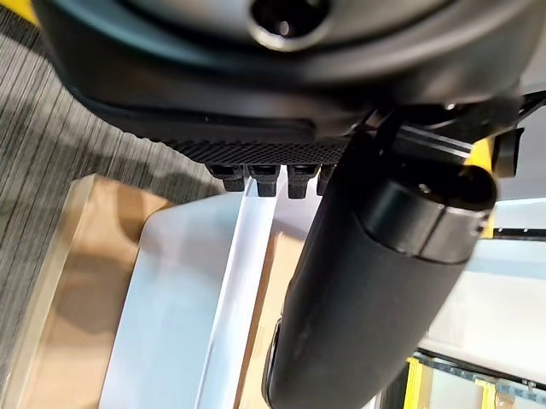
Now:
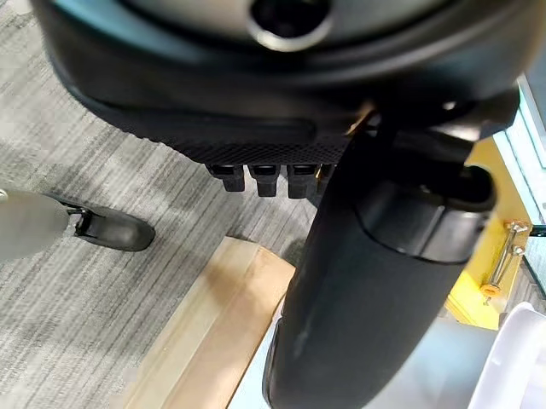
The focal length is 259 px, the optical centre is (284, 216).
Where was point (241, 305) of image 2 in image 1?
[86, 237]
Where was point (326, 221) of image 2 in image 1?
on the gripper
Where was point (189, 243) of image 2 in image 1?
[21, 195]
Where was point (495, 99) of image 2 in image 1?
on the gripper
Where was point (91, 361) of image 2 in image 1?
out of view
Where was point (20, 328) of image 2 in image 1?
out of view
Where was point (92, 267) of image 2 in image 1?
out of view
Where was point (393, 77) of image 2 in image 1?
on the gripper
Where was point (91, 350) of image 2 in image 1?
out of view
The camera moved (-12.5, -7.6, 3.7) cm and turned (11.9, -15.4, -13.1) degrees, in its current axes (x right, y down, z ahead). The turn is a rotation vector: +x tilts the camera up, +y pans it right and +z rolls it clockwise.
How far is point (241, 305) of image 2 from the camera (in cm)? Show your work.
Same point in image 1: (86, 237)
Lens distortion: small
Corrected for the turn = (86, 237) rotated by (-11.9, 15.4, 13.1) degrees = (171, 252)
Parallax in x = 171 - 241 = -70 px
Pixels from centre = 171 - 284 = -113 px
Depth = (focal length * move right - pixels from centre * move ahead) / parallax = (259 * (-12.5) - (-113) * 3.7) / (-70) = (-3237.5 - (-418.1)) / (-70) = -2819.4 / (-70) = 40.3 cm
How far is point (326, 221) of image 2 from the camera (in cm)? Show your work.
Same point in image 1: it moves with the camera, so can't triangulate
Estimated depth ≈ 6.7 cm
